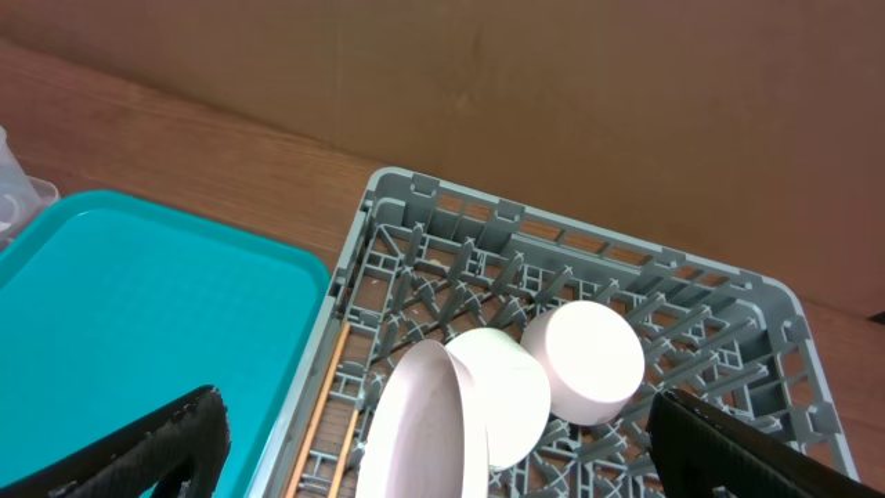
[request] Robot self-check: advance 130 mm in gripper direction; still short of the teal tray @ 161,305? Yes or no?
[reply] yes
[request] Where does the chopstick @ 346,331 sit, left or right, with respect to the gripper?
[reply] My answer: left.
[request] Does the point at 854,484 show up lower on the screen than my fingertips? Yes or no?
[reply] Yes.
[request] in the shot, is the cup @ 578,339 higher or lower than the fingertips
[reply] The cup @ 578,339 is higher in the shot.
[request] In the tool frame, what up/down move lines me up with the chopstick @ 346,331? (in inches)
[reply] The gripper's vertical error to the chopstick @ 346,331, expressed in its own frame, is 7.4 in down.
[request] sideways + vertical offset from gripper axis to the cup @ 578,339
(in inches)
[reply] To center the cup @ 578,339 on the tool axis, the gripper moves 4.9 in to the right and 6.9 in down.
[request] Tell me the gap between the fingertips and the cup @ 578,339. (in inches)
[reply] 13.4 in from the fingertips.
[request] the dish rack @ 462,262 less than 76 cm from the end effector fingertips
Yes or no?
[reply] yes
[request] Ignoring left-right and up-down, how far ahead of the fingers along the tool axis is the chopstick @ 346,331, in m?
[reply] Approximately 0.297 m.
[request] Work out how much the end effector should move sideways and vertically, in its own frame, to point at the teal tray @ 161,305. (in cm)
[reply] Shift 27.7 cm to the left and 16.4 cm down.
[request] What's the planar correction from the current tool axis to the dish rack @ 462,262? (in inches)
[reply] To line the gripper up with the dish rack @ 462,262 in its own frame, it should move 0.9 in to the right and 5.7 in down.
